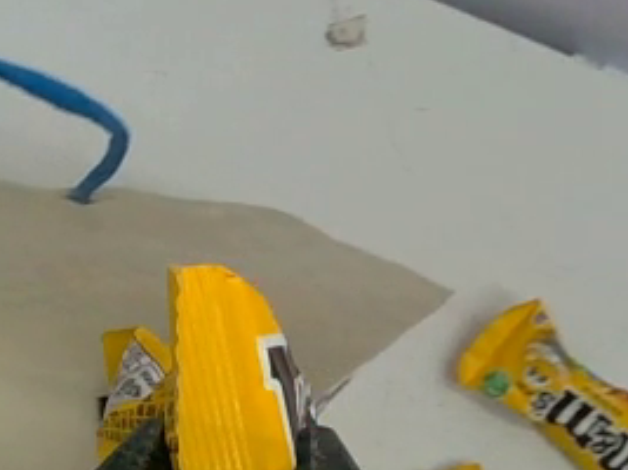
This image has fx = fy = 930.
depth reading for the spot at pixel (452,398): 52.7 cm
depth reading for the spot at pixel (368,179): 57.2 cm
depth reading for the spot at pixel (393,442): 51.0 cm
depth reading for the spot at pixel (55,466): 46.1 cm
